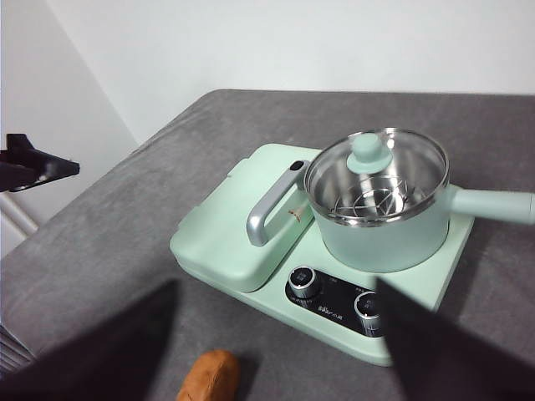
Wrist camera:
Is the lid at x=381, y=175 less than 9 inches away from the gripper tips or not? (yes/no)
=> no
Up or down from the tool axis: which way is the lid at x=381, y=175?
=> down
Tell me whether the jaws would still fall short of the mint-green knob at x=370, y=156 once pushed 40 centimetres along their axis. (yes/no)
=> no
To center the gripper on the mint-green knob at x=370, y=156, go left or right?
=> right
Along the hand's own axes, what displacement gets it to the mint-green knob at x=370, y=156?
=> 4.0 inches to the right, 1.2 inches down and 11.3 inches forward
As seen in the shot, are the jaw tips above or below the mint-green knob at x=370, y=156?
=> below
